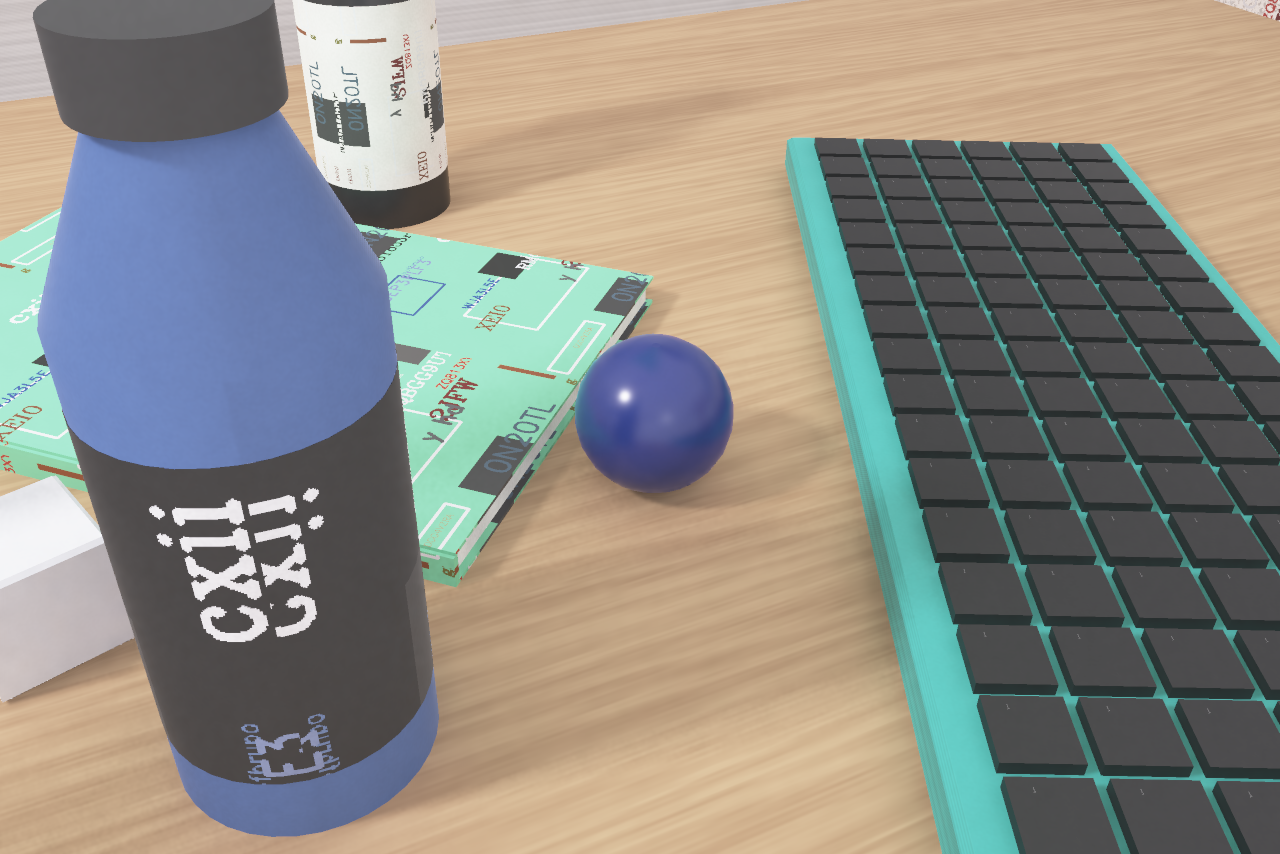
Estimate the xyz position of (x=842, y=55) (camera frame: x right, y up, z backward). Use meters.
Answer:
(0.103, 0.188, -0.596)

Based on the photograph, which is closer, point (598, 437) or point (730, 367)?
point (598, 437)

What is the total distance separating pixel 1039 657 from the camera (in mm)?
233

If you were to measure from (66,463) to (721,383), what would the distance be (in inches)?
6.47

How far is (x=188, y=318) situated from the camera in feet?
0.518

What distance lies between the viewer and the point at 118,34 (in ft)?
0.474

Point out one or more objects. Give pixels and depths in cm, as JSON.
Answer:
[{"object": "ball", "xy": [654, 413], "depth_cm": 27.5}, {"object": "bottle", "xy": [236, 415], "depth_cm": 16.4}]

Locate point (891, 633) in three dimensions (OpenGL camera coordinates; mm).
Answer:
(56, -46, -262)

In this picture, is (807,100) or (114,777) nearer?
(114,777)

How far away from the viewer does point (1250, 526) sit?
27.2cm

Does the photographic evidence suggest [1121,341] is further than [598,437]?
Yes

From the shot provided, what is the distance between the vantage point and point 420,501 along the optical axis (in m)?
0.281

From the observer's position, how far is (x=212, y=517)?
0.173 metres

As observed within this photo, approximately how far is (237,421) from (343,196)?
27.2 centimetres

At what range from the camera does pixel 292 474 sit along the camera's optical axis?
17.3 centimetres

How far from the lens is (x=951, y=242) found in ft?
1.262

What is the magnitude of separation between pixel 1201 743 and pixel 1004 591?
0.157 ft

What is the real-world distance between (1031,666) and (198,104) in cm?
17.9
